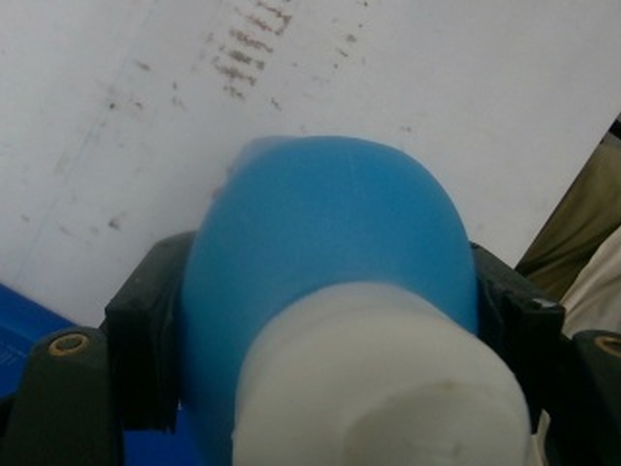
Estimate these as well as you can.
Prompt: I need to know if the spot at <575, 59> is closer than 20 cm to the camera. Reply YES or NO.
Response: NO.

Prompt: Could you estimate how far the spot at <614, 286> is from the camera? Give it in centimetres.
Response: 42 cm.

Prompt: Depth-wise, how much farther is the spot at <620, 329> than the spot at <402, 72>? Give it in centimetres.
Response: 12 cm.

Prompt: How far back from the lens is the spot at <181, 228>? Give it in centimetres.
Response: 28 cm.

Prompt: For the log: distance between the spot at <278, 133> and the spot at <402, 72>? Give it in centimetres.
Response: 9 cm.

